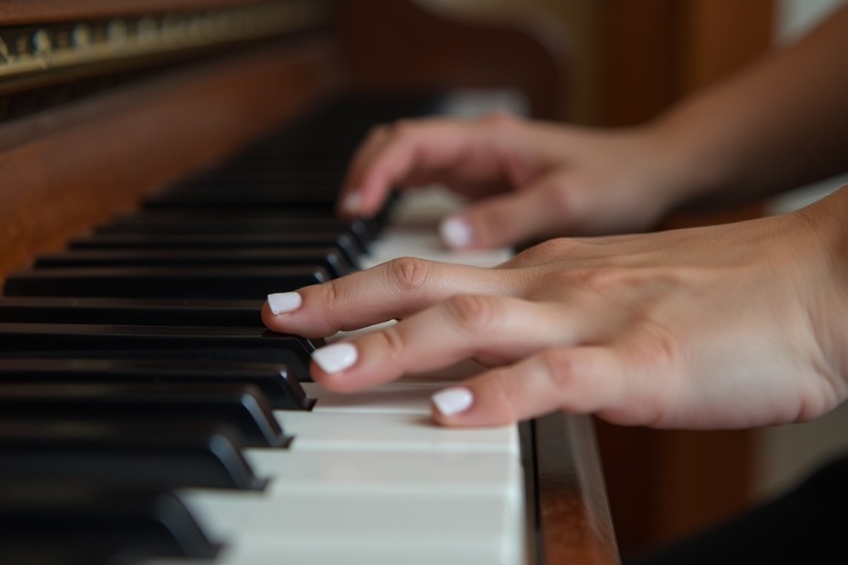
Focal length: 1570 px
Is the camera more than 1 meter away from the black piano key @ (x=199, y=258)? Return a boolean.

False

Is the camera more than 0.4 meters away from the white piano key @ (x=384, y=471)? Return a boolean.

False

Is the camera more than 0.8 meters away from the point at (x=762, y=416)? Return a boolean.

False

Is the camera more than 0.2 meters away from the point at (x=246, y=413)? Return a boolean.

True

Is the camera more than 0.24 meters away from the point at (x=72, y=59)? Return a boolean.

True

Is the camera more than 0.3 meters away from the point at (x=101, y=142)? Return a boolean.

True

